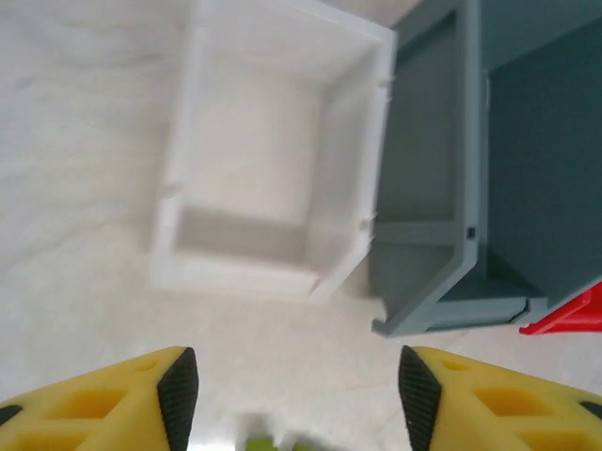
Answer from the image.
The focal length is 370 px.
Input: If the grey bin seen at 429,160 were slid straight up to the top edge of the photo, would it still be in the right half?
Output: yes
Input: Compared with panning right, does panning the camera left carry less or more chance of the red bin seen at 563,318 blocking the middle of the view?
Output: less
